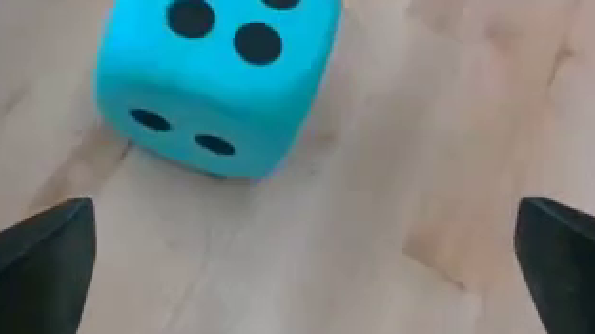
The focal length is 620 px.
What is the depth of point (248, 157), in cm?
24.4
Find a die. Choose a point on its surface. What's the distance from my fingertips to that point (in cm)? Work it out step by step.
Where the fingertips would meet: at (312, 220), depth ~ 11.0 cm
Die: at (222, 23), depth ~ 22.0 cm
Ahead = object depth - fingertip depth = 22.0 - 11.0 = 11.0 cm
Right of the fingertips ~ -2.2 cm
Down from the fingertips ~ -5.1 cm
Total distance = sqrt(ahead**2 + right**2 + down**2) = sqrt(11.0**2 + (-2.2)**2 + (-5.1)**2) = 12.3 cm
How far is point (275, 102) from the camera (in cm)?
21.6
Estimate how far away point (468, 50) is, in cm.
33.6
